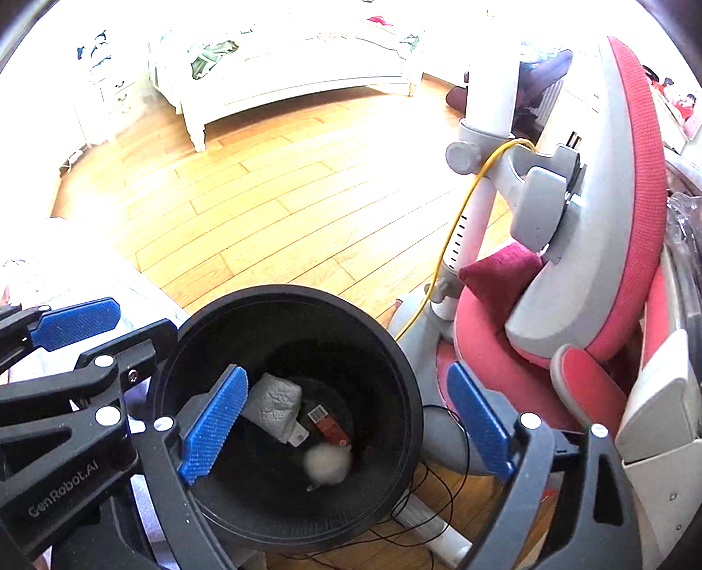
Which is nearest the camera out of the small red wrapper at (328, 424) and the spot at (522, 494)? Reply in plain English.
That's the spot at (522, 494).
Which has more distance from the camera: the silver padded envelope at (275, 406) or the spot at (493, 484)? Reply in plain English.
The spot at (493, 484) is farther.
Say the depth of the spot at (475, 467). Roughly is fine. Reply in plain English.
456 mm.
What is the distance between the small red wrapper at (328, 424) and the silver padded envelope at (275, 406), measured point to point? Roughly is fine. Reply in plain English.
They're about 92 mm apart.
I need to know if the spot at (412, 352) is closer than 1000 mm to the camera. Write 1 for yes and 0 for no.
1
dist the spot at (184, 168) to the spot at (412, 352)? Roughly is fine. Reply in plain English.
They're about 1328 mm apart.
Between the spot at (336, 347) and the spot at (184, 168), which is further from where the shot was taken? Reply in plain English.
The spot at (184, 168) lies farther out.
